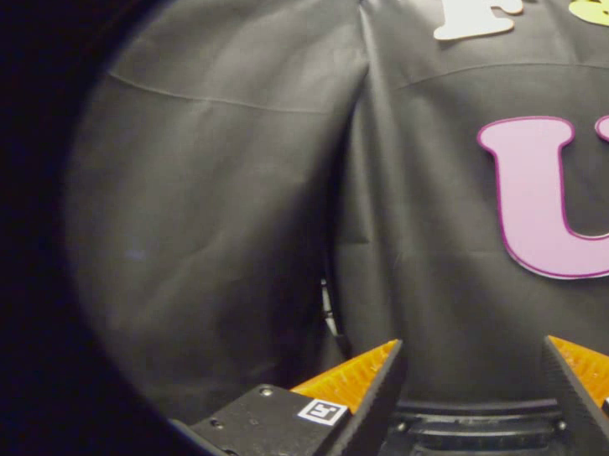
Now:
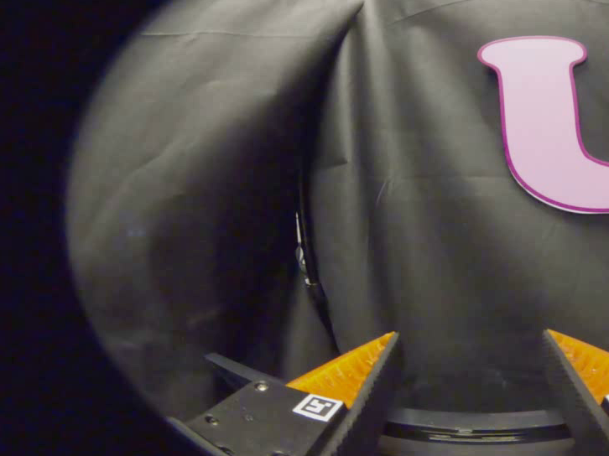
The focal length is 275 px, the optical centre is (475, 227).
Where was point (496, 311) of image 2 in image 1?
[498, 350]
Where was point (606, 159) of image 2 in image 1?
[587, 234]
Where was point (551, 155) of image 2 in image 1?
[537, 236]
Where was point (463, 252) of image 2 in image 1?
[473, 309]
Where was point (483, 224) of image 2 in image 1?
[488, 288]
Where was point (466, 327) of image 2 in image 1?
[476, 362]
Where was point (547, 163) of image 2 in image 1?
[534, 243]
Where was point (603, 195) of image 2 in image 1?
[577, 264]
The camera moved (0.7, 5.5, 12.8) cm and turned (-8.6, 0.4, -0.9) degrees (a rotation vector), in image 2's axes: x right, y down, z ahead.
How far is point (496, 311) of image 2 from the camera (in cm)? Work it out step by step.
Same point in image 1: (498, 350)
Lens distortion: too large to triangulate
Depth ≈ 35.9 cm
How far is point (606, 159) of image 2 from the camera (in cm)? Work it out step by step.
Same point in image 1: (587, 234)
Lens distortion: too large to triangulate
Depth ≈ 31.9 cm
